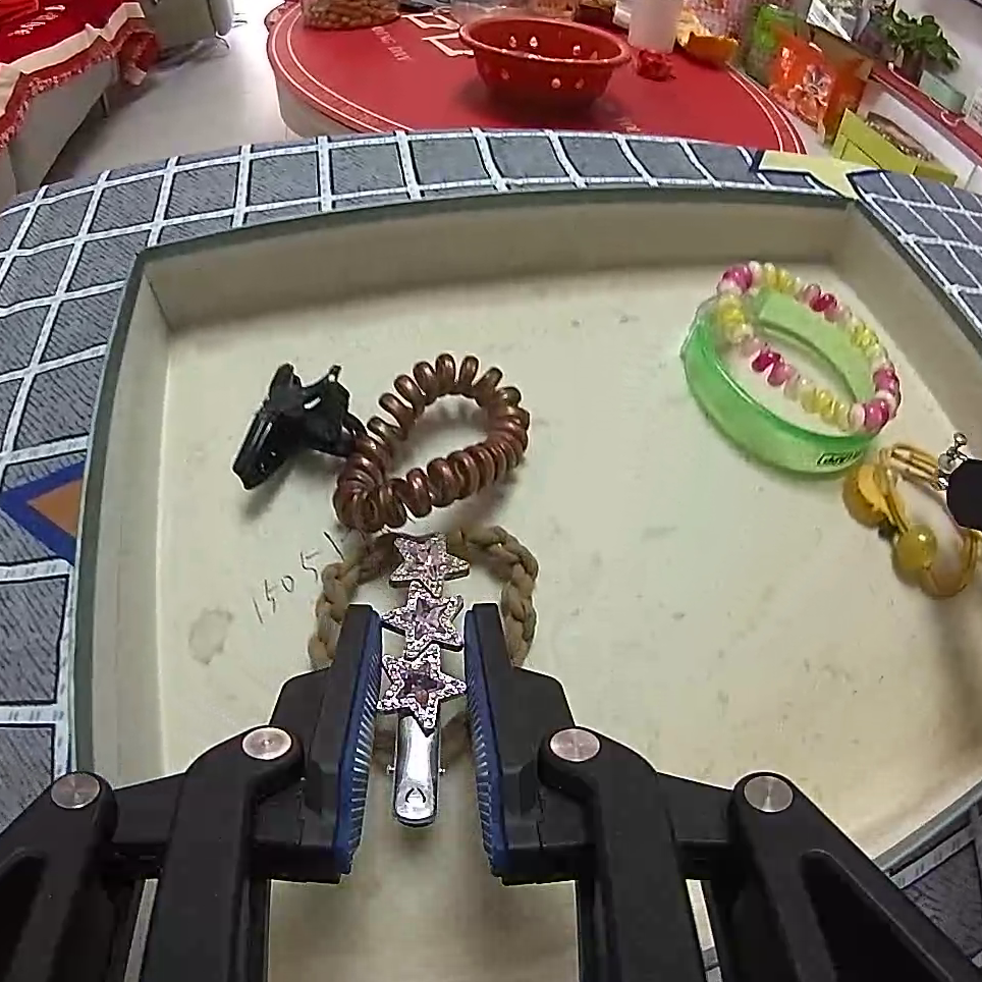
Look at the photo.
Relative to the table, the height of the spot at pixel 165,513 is 0.0 centimeters.
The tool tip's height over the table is 1.7 centimeters.
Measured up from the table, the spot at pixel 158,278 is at 2.6 centimeters.
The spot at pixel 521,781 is 5.8 centimeters above the table.
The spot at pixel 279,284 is 1.5 centimeters above the table.
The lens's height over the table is 14.3 centimeters.
